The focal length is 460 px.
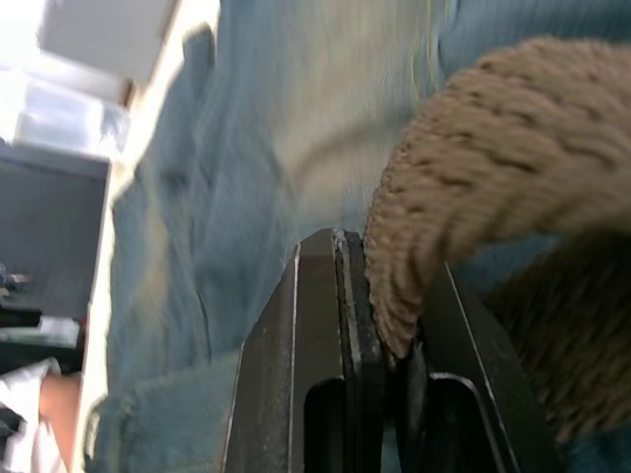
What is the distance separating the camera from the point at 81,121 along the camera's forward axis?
0.56 metres

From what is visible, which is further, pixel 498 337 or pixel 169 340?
pixel 169 340

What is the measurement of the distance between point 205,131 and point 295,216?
5.18 inches

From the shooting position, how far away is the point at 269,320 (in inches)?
2.59

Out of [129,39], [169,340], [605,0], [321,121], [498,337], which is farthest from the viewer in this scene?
[129,39]

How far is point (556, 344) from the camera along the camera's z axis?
7.5 centimetres

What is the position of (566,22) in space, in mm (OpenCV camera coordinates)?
(57, -49, 100)

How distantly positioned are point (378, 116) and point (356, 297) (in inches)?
4.56

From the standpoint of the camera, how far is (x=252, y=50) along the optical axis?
0.28 m

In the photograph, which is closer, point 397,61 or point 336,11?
point 397,61

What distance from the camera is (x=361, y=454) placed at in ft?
0.20

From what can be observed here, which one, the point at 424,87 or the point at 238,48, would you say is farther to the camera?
the point at 238,48

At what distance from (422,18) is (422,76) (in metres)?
0.02

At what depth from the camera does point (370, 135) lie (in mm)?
167

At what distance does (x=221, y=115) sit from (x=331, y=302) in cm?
24.0

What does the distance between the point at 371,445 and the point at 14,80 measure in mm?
625

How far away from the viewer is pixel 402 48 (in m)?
0.16

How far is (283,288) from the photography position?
0.225 feet

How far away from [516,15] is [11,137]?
588 mm

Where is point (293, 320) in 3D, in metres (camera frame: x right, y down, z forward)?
(-0.003, 0.011, 0.062)

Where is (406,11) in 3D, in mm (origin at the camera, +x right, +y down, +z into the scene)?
(33, -82, 162)

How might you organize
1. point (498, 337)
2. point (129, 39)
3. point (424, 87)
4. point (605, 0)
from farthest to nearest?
1. point (129, 39)
2. point (424, 87)
3. point (605, 0)
4. point (498, 337)

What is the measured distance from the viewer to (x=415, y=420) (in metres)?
0.06
